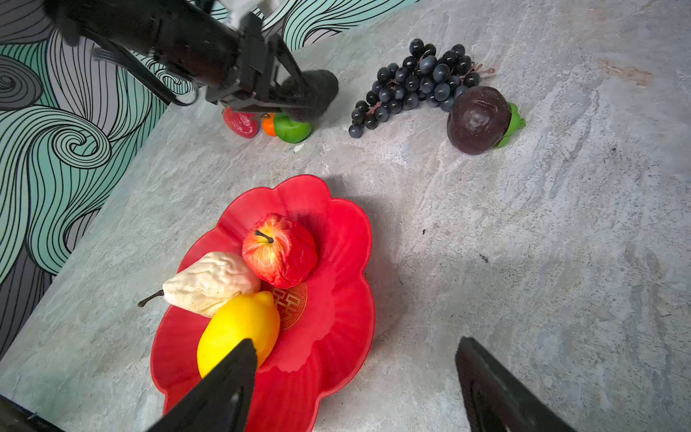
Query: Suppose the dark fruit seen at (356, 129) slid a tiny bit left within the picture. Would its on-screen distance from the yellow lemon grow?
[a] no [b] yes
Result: a
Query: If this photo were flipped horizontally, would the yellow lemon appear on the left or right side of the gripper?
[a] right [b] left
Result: a
